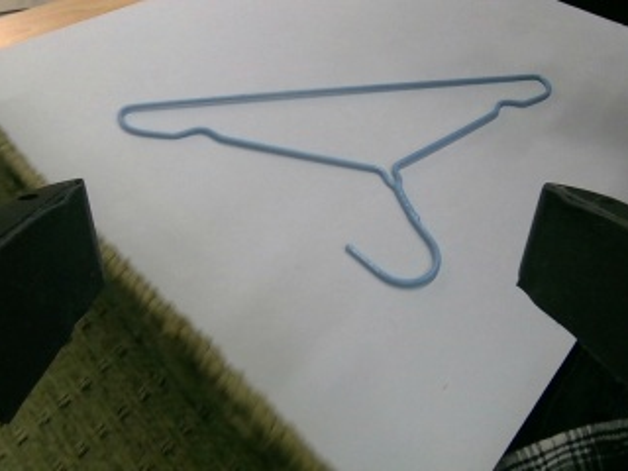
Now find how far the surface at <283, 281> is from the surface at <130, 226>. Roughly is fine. about 11 centimetres
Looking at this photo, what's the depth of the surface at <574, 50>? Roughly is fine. about 47 centimetres
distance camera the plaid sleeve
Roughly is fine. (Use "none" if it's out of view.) about 26 centimetres
